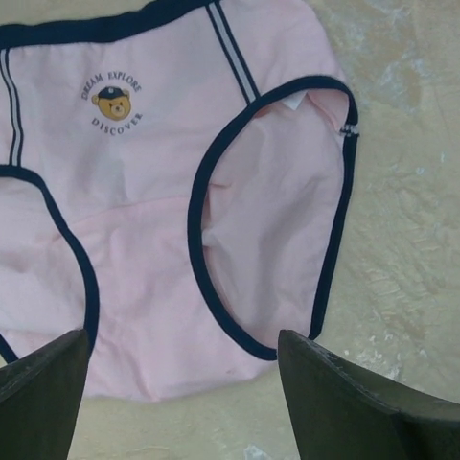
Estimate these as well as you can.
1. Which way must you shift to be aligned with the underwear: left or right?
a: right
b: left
b: left
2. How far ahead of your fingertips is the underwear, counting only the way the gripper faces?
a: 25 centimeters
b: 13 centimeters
b: 13 centimeters
